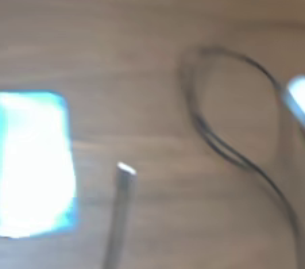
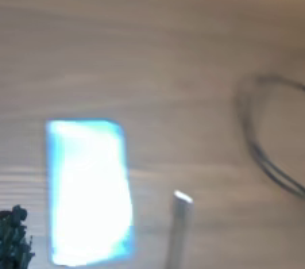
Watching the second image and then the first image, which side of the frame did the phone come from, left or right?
right
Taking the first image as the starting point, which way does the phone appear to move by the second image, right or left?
right
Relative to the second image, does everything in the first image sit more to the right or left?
left
